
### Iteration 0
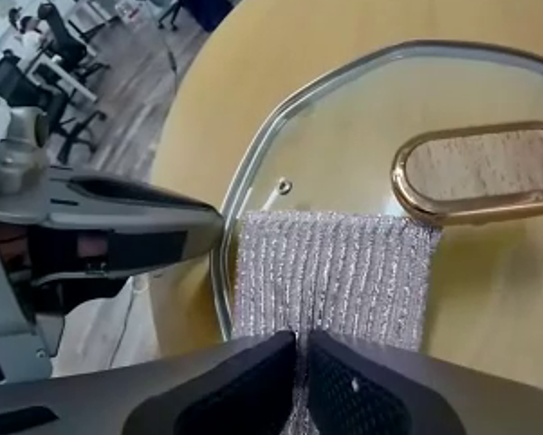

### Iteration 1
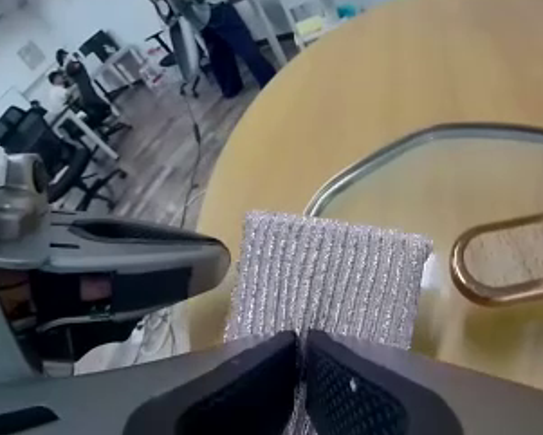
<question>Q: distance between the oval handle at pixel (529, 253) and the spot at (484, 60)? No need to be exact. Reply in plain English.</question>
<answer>Close to 30 cm.</answer>
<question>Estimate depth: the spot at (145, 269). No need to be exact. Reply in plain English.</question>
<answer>It's roughly 12 cm from the lens.</answer>
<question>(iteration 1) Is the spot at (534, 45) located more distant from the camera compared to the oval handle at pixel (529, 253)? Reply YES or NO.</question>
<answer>YES</answer>
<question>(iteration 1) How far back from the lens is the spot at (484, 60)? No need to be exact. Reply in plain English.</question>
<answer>That's 24 cm.</answer>
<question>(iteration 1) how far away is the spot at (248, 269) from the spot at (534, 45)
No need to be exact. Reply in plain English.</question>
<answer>About 43 cm.</answer>
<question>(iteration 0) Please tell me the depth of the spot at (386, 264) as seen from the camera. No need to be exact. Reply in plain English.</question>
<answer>11 cm, roughly.</answer>
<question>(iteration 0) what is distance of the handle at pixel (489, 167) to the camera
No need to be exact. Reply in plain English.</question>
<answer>Estimated at 8 cm.</answer>
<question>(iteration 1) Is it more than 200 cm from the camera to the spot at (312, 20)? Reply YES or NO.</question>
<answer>NO</answer>
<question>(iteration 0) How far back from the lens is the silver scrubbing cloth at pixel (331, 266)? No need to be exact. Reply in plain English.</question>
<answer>It's 12 cm away.</answer>
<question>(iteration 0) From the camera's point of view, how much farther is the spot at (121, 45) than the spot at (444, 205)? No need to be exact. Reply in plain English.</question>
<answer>272 cm.</answer>
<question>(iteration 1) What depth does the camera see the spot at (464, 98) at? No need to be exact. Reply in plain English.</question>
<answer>Approximately 23 cm.</answer>
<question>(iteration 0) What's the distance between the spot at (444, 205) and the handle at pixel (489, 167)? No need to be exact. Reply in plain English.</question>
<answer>I get 2 cm.</answer>
